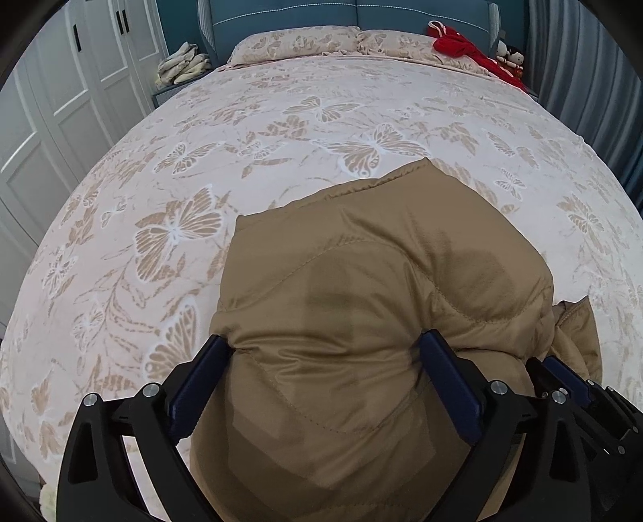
### Which lies at a shorter distance from the camera: the point at (153,266) or the point at (238,424)?
point at (238,424)

### Need the farther of the point at (153,305) and the point at (446,125) from the camera.
point at (446,125)

### Is the point at (201,109) in excess of 0.8 m from the lens?
No.

### Has the point at (365,340) got more than 0.2 m of space between it and the camera?
No.

### Find the real distance, not the image one, between the point at (153,305) and the point at (153,266). Give it in m. Just the number.
0.047

### If I'm looking through this camera, how far away is the point at (111,310), in m? Just the number.
0.186

